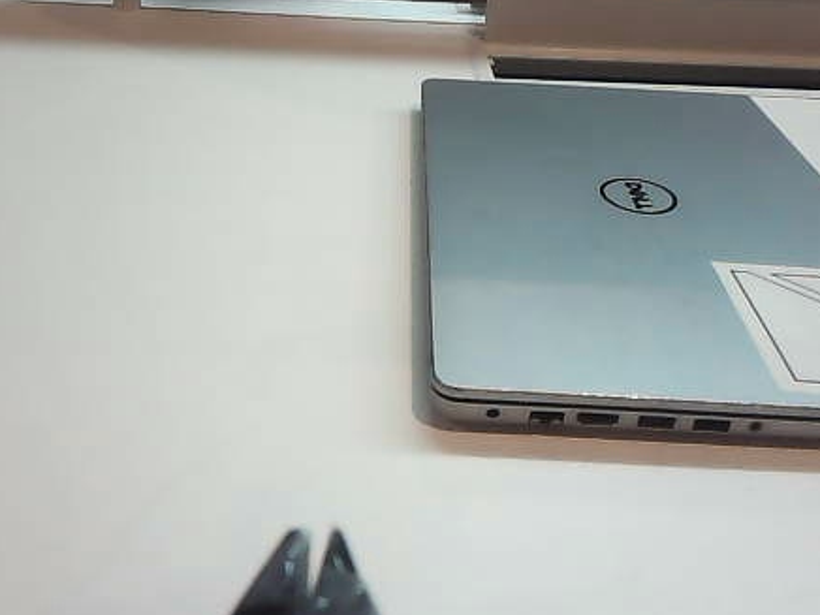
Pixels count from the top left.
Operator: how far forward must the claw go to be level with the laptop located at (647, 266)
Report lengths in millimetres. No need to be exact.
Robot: 273 millimetres
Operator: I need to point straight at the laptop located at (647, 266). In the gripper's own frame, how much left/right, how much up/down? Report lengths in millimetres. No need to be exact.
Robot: 122 millimetres right, then 130 millimetres down
